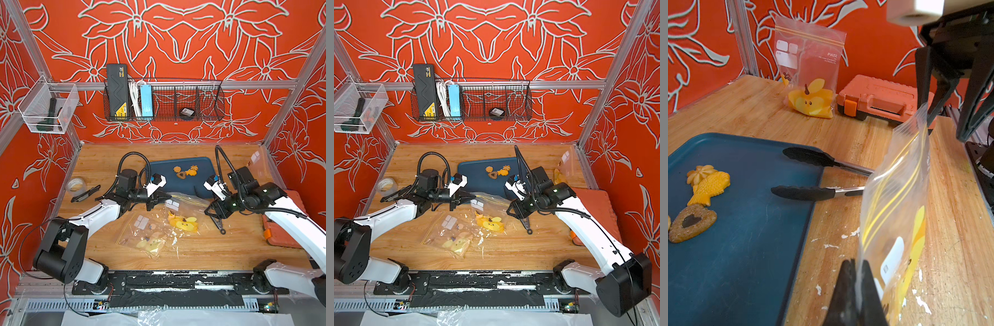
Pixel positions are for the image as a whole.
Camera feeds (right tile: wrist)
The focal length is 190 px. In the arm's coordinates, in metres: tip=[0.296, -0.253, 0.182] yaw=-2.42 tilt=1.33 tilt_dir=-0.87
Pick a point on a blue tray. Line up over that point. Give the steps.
Blue tray: at (702, 277)
Going straight down, the gripper lands at: (858, 269)
Offset right in the picture ≈ -0.169 m
Offset up in the picture ≈ 0.047 m (measured in the arm's xy plane; from this camera angle, the point appears below the landing spot)
Picture right, in the arm's axes = (cos(yaw), sin(yaw)) = (cos(-2.42), sin(-2.42)) = (-0.751, -0.661)
Picture up, in the arm's axes = (-sin(yaw), cos(yaw)) = (0.661, -0.751)
Move = offset right · picture right + offset up · picture up = -0.169 · (-0.751, -0.661) + 0.047 · (0.661, -0.751) = (0.158, 0.076) m
New position = tip + move = (0.296, -0.253) + (0.158, 0.076) = (0.454, -0.177) m
Distance to move = √(0.158² + 0.076²) = 0.175 m
Lined up before moving (within 0.02 m)? 0.175 ≥ 0.02, so no
